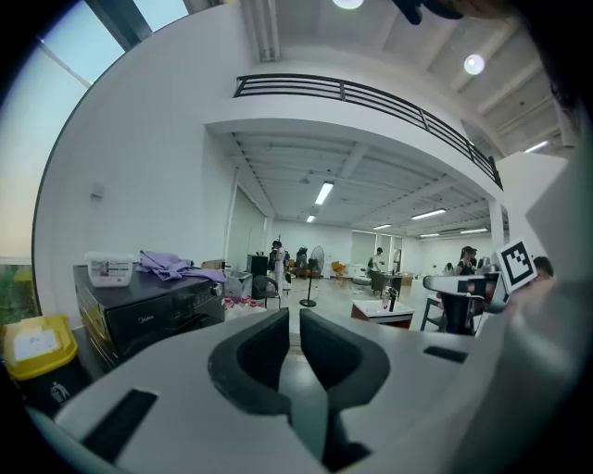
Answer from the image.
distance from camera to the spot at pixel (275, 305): 111in
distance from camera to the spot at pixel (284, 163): 101in
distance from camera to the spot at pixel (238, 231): 126in
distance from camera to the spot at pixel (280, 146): 82in
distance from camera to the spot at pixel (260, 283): 108in
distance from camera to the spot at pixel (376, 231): 183in
